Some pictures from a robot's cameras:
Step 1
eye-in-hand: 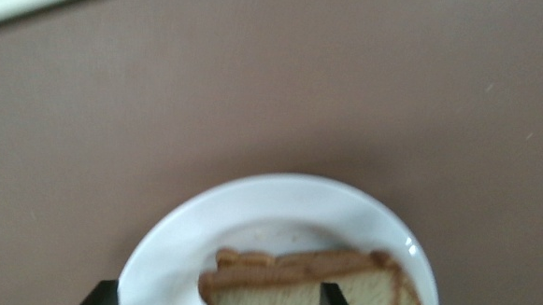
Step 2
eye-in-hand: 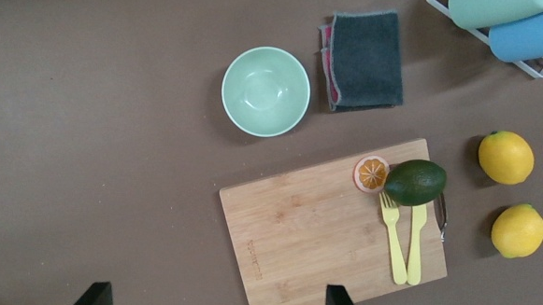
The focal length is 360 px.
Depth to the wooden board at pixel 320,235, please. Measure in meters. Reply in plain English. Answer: Approximately 0.565 m.
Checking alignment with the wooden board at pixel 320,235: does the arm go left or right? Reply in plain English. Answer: For the wooden board at pixel 320,235, it's right.
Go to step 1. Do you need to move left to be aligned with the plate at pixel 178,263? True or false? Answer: true
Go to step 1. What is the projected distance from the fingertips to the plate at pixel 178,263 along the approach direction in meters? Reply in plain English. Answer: Approximately 0.078 m.
